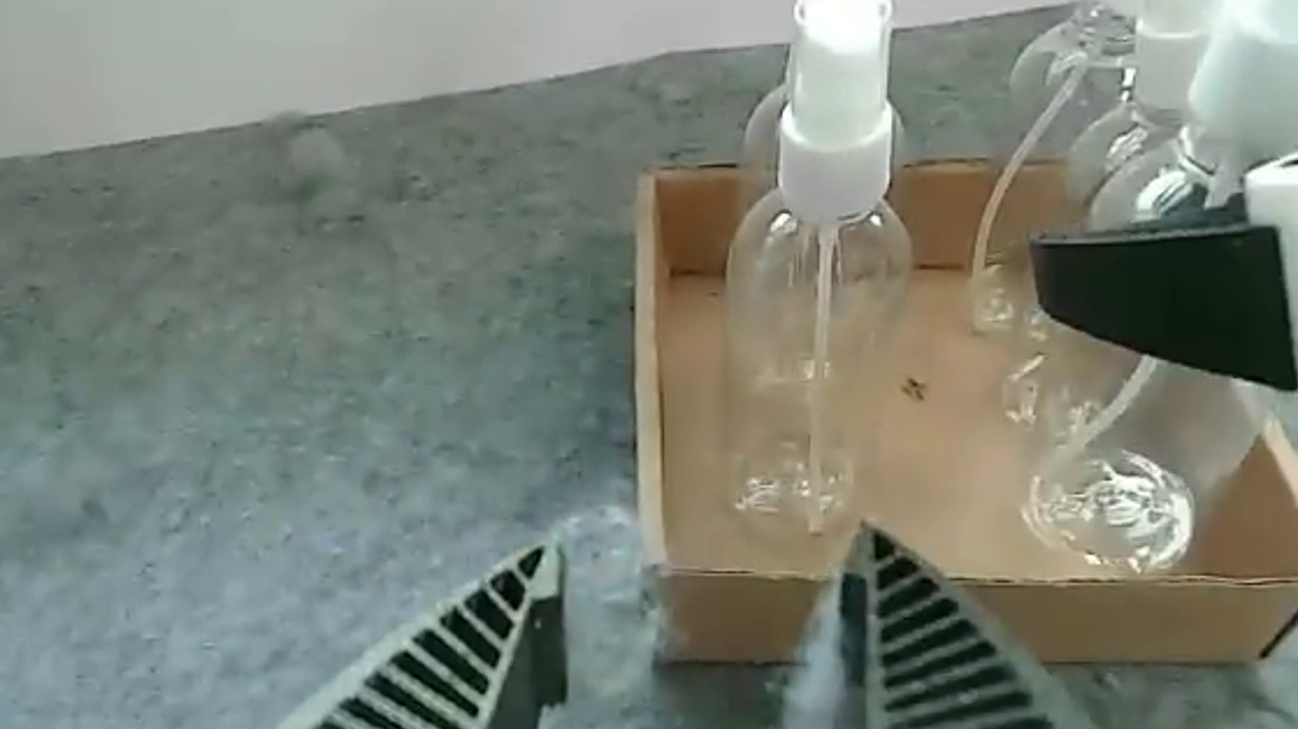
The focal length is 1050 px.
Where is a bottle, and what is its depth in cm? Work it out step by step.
Pixel: (820, 251)
Opposite edges: (735, 238), (908, 275)
Span in pixels = sqrt((908 - 735)**2 + (275 - 238)**2) = 177 px
Real span ~ 3.9 cm
Depth = focal length * real span / span in pixels = 1050 * 3.9 / 177 = 23.1 cm
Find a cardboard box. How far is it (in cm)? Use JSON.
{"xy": [737, 588], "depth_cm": 23.6}
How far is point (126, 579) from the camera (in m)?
0.286
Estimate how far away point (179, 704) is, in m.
0.260
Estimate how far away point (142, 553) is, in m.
0.292
